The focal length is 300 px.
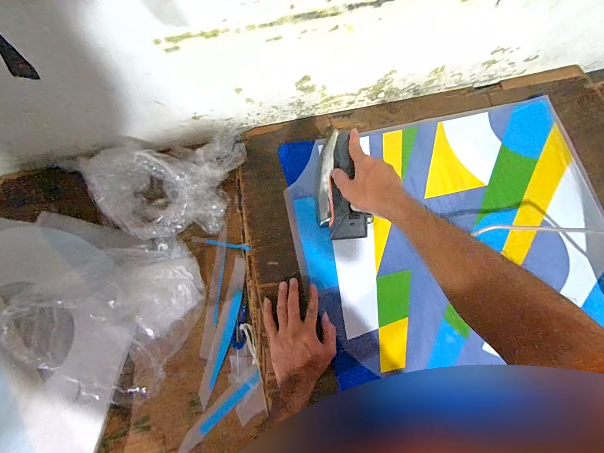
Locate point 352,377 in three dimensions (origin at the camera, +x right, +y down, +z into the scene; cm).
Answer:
(8.6, 26.0, 51.7)

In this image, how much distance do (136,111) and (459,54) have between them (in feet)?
1.93

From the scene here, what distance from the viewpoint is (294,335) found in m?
0.49

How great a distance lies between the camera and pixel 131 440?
0.52 metres

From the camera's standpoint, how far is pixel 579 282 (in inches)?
22.29

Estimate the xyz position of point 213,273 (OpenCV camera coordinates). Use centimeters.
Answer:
(-17.5, 9.3, 59.2)

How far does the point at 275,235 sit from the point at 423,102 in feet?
1.41

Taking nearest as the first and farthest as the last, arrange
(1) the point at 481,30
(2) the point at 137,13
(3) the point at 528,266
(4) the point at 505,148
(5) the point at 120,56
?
1. (2) the point at 137,13
2. (5) the point at 120,56
3. (1) the point at 481,30
4. (3) the point at 528,266
5. (4) the point at 505,148

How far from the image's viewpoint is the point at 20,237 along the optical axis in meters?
0.53

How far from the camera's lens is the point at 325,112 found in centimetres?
62.9

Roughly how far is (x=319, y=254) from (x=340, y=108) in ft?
1.03

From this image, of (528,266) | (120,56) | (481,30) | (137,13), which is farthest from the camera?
(528,266)

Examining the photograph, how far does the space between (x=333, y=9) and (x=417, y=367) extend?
570 millimetres

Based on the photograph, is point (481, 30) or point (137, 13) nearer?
point (137, 13)

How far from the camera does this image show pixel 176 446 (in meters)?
0.52

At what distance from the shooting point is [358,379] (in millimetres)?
518

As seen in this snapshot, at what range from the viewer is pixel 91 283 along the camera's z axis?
0.54 metres

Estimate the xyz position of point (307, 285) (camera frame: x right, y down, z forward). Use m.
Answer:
(0.009, 0.108, 0.548)

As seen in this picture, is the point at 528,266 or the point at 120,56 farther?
the point at 528,266

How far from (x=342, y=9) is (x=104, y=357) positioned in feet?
2.15

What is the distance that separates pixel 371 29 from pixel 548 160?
1.487ft

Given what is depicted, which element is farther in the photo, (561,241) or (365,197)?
(561,241)

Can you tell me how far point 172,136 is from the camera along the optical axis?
1.967 ft
